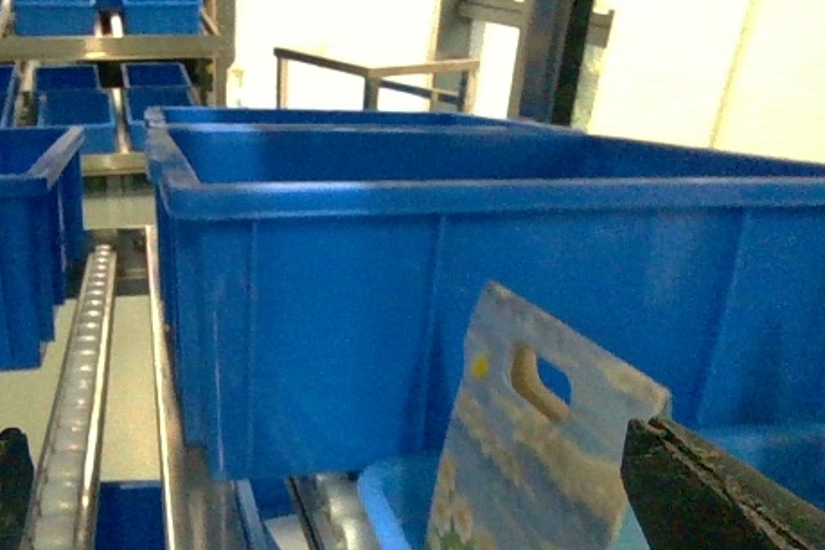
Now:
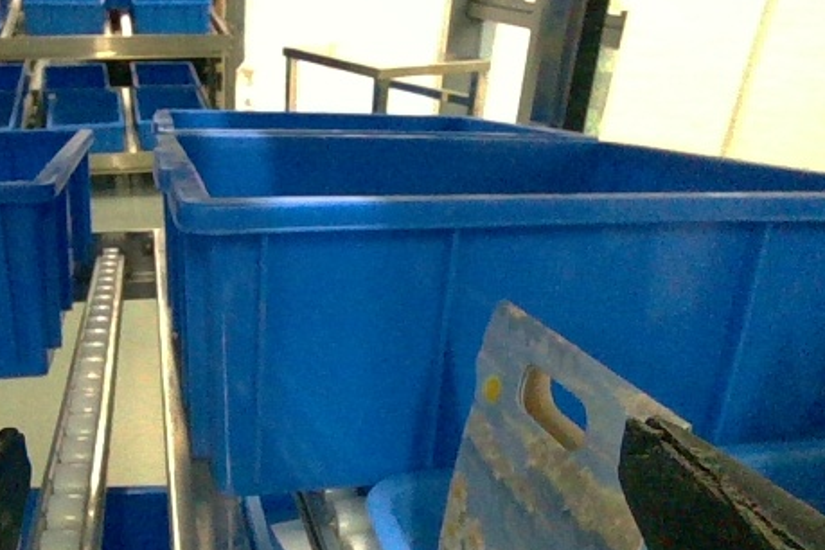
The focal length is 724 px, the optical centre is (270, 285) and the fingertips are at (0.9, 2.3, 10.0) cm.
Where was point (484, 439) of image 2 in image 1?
[472, 416]
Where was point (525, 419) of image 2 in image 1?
[512, 395]
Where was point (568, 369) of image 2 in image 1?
[553, 344]
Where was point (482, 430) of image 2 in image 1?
[470, 407]
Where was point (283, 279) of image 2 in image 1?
[273, 265]
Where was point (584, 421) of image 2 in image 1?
[568, 394]
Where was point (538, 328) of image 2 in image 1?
[524, 306]
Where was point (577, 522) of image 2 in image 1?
[563, 491]
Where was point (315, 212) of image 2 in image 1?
[305, 198]
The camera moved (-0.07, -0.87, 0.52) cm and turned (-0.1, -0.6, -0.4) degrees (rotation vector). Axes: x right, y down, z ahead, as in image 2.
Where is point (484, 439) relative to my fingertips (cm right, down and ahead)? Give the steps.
In image 1: (472, 416)
Lens distortion: small
With the camera's turn undone = (472, 416) rotated by (0.1, 0.6, 0.4) degrees = (479, 417)
Shift in y = 417 − 439 = -22 px
Pixels from centre = 417 − 285 = 132 px
Depth = (focal length × move down − pixels from centre × move ahead) / shift = (724 × (-0.87) − 132 × 0.52) / (-22) = (-629.88 − 68.64) / (-22) = -698.52 / (-22) = 31.8 cm
Right of the camera = (x − centre x) × depth / focal length = (484 − 270) × 31.8 / 724 = 9.4 cm
Down from the camera = (y − centre y) × depth / focal length = (439 − 285) × 31.8 / 724 = 6.8 cm
From the fingertips = (right, down, depth) − fingertips = (9.4, 6.8, 31.8) − (0.9, 2.3, 10.0) = (8.5, 4.5, 21.8) cm
Between the fingers? no
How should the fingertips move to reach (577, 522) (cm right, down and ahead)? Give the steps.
In image 1: (563, 491)
Lens distortion: small
With the camera's turn undone = (563, 491) rotated by (0.1, 0.6, 0.4) degrees = (570, 493)
Shift in y = 493 − 522 = -29 px
Pixels from centre = 493 − 285 = 208 px
Depth = (focal length × move down − pixels from centre × move ahead) / shift = (724 × (-0.87) − 208 × 0.52) / (-29) = (-629.88 − 108.16) / (-29) = -738.04 / (-29) = 25.4 cm
Right of the camera ≈ 10.9 cm
Down from the camera ≈ 8.4 cm
From the fingertips = (right, down, depth) − fingertips = (10.9, 8.4, 25.4) − (0.9, 2.3, 10.0) = (10.0, 6.1, 15.4) cm
Between the fingers? no
